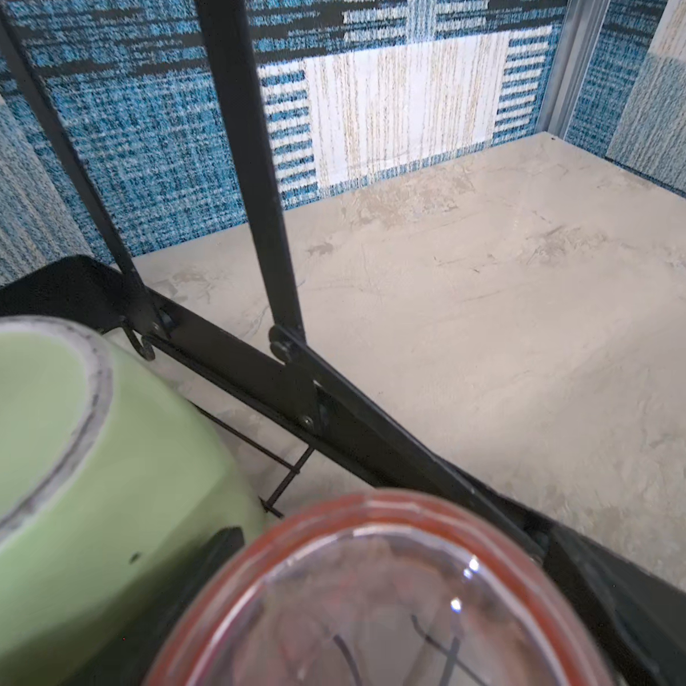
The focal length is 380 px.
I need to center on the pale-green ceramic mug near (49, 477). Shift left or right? left
